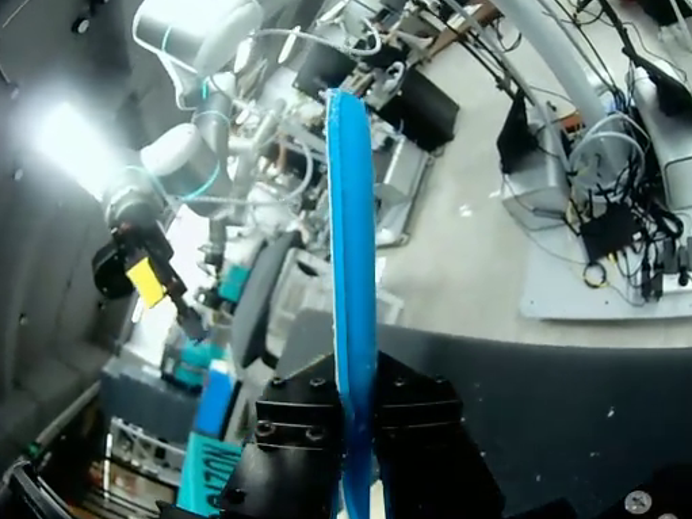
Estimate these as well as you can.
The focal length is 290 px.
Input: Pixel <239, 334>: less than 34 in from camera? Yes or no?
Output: no
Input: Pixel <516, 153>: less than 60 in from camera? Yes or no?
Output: yes
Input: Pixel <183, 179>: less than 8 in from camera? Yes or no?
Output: no
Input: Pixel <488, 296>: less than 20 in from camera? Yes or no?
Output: no
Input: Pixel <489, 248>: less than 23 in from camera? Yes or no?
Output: no
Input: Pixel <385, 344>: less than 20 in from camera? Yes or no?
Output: yes
